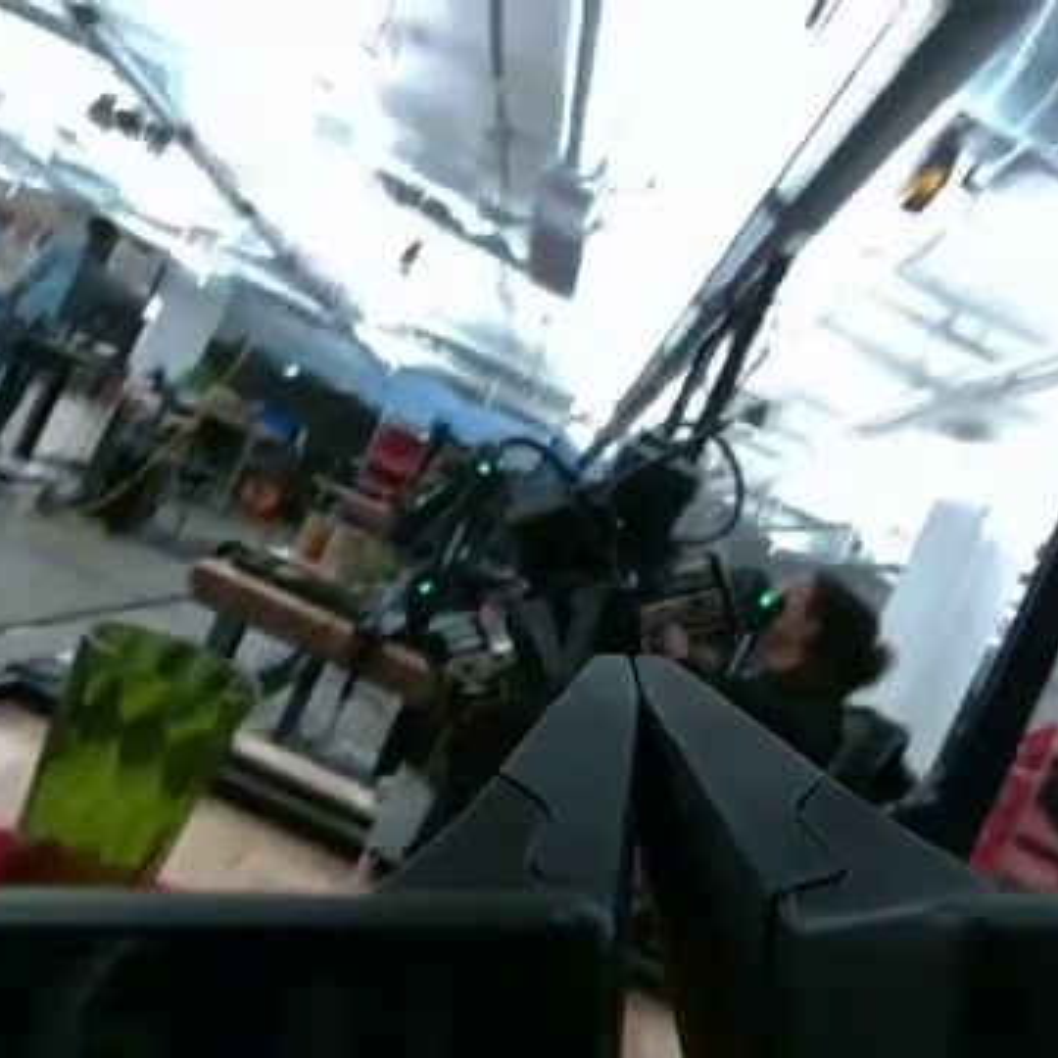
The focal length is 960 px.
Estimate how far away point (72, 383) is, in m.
5.47
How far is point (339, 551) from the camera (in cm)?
215.2
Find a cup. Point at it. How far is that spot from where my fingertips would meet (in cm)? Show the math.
Where the fingertips would meet: at (641, 703), depth ≈ 11.0 cm
Cup: at (157, 700), depth ≈ 42.9 cm
Forward = object depth − fingertip depth = 42.9 − 11.0 = 31.9 cm
Right of the fingertips ≈ -18.9 cm
Down from the fingertips ≈ 5.5 cm
Total distance = √(forward² + right² + down²) = √(31.9² + (-18.9)² + 5.5²) = 37.5 cm
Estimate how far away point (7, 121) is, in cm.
518.8
